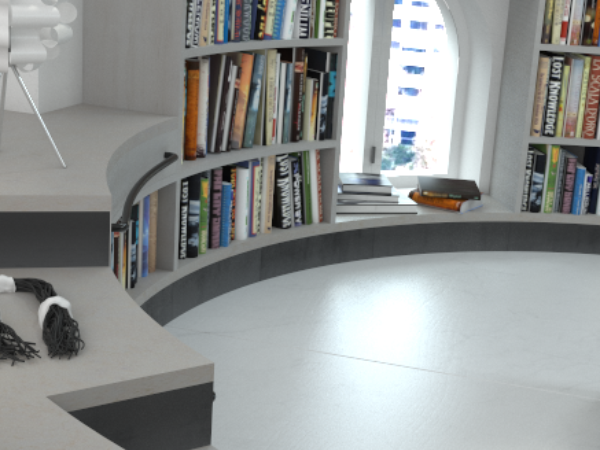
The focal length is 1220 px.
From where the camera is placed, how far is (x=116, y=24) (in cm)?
397

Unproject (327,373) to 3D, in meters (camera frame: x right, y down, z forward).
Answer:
(0.09, 0.46, 3.74)

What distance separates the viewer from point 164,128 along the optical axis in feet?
12.7

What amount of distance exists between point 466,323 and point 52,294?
203 centimetres

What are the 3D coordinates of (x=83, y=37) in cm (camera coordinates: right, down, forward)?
(-69, -60, 402)

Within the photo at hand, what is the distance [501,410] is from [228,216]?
1.34 metres

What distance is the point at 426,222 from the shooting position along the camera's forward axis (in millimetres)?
5109

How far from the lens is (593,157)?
5301 millimetres

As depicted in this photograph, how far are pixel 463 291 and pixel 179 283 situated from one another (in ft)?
3.79

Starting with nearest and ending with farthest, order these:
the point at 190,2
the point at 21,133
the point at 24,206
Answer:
the point at 24,206, the point at 21,133, the point at 190,2

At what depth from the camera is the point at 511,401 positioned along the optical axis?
3609mm

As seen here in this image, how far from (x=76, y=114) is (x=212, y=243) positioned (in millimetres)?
758

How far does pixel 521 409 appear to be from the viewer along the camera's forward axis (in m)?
3.55

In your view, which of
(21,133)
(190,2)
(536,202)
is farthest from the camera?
(536,202)

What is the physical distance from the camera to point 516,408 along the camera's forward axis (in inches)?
140

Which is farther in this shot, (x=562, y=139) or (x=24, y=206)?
(x=562, y=139)

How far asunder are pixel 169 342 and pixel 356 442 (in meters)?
0.98

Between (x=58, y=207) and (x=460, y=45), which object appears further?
(x=460, y=45)

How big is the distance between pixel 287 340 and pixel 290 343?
26mm

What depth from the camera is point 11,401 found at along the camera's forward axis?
2.13 m

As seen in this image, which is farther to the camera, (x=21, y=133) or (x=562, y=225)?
(x=562, y=225)

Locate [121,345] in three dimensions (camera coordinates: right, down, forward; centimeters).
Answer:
(-35, 24, 243)

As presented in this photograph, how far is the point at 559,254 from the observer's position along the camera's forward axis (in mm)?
5275
